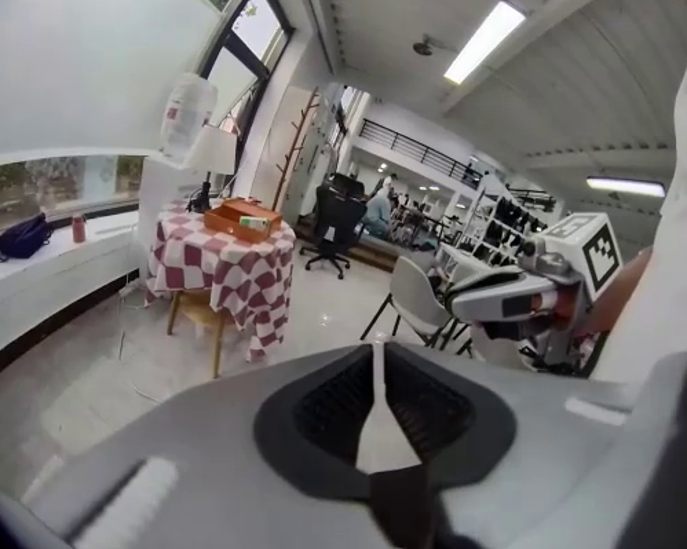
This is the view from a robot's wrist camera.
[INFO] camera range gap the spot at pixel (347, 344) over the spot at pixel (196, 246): 0.89 meters.
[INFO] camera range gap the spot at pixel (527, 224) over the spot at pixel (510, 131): 0.49 meters.
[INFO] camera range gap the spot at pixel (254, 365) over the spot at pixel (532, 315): 0.96 meters.
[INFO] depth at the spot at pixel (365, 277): 2.69 meters.
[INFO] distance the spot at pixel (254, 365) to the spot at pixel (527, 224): 4.01 meters.
